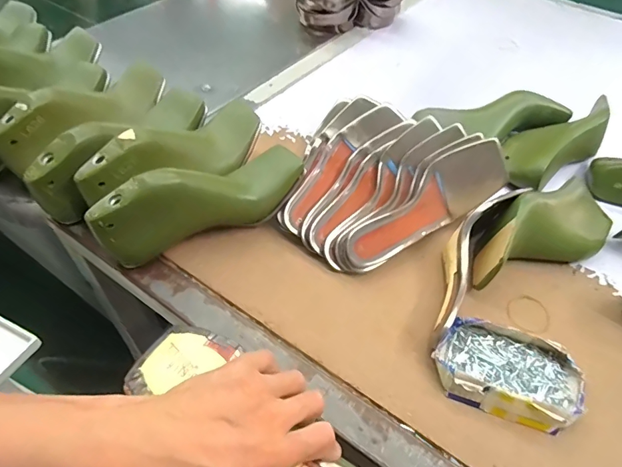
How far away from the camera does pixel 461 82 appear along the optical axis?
2.610 feet

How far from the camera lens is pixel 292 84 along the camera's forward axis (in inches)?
29.21

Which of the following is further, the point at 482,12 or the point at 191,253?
the point at 482,12

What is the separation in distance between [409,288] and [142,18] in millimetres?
899

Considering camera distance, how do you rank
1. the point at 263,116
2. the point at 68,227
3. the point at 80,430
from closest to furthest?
the point at 80,430
the point at 68,227
the point at 263,116

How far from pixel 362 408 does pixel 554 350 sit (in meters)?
0.194

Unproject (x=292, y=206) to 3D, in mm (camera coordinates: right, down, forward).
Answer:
(-22, -31, 500)

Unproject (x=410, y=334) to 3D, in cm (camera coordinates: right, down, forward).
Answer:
(10.1, 10.3, 42.6)

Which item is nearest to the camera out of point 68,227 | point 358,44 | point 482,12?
point 68,227

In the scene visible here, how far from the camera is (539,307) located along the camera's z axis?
1.504ft

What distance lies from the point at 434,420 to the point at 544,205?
0.875 feet

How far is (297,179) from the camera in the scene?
19.40 inches

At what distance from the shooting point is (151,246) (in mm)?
450

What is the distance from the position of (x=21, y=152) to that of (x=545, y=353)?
2.046ft

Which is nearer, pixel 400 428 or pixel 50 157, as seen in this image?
pixel 400 428

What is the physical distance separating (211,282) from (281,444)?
24.2cm

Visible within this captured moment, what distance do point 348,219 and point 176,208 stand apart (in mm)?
188

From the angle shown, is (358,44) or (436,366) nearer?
(436,366)

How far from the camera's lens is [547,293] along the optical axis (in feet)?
1.536

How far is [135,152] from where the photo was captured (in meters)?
0.465

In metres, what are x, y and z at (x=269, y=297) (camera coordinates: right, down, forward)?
(-0.044, 0.069, 0.452)

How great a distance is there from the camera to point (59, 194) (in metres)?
0.472

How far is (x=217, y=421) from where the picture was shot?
24.8cm
